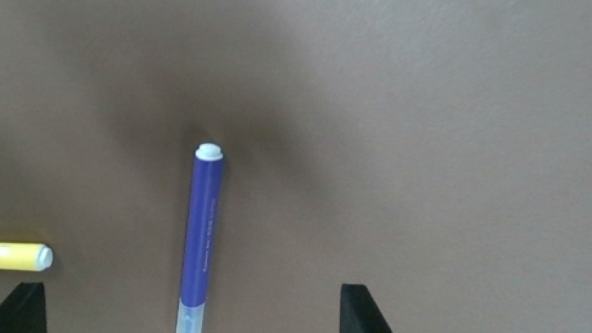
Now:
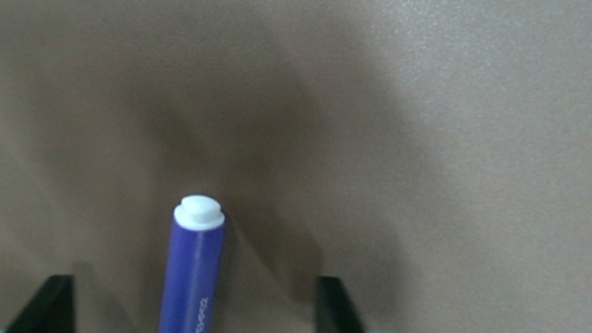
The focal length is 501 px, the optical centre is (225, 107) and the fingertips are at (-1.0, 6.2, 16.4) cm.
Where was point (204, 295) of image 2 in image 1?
[213, 197]
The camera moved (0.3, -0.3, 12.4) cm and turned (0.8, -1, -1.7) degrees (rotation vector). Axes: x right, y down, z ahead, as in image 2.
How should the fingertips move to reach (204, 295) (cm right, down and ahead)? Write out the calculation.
In image 1: (213, 197)
Lens distortion: small
With the camera's turn undone = (213, 197) rotated by (-0.8, 1, 1.7) degrees = (219, 204)
Disparity in y = 204 − 295 = -91 px
Pixels from centre = 204 − 107 = 97 px
Depth = (focal length × move down − pixels from centre × move ahead) ÷ disparity = (501 × (-0.3) − 97 × 12.4) ÷ (-91) = (-150.3 − 1202.8) ÷ (-91) = -1353.1 ÷ (-91) = 14.9 cm
Right of the camera = (x − centre x) × depth ÷ focal length = (204 − 225) × 14.9 ÷ 501 = -0.6 cm
Down from the camera = (y − centre y) × depth ÷ focal length = (295 − 107) × 14.9 ÷ 501 = 5.6 cm
From the fingertips = (right, down, depth) − fingertips = (-0.6, 5.6, 14.9) − (-1.0, 6.2, 16.4) = (0.4, -0.6, -1.5) cm
Is that point where the fingertips would close? yes
